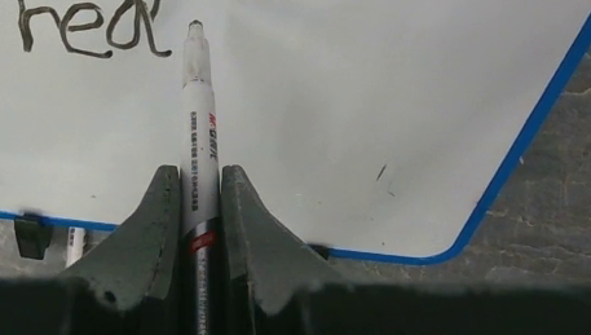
Pixel (89, 210) appears at a camera distance of 28 cm.
In terms of distance to the camera, between pixel (424, 67) and pixel (397, 205) the larger belongs to pixel (397, 205).
Seen from the camera, pixel (145, 250) lies at a depth of 9 cm.
